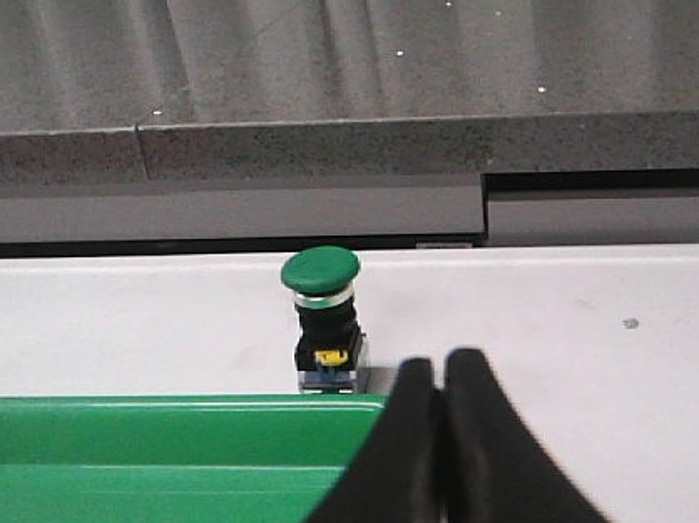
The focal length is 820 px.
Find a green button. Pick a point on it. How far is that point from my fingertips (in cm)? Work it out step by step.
Where the fingertips would meet: pixel (455, 417), depth ≈ 11.7 cm
Green button: pixel (315, 273), depth ≈ 39.5 cm
Ahead = object depth - fingertip depth = 39.5 - 11.7 = 27.8 cm
Right of the fingertips ≈ -6.0 cm
Down from the fingertips ≈ 0.7 cm
Total distance = sqrt(ahead^2 + right^2 + down^2) = sqrt(27.8^2 + (-6.0)^2 + 0.7^2) = 28.4 cm
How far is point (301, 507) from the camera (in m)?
0.360
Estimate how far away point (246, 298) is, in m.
0.529
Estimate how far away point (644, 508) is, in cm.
34.7
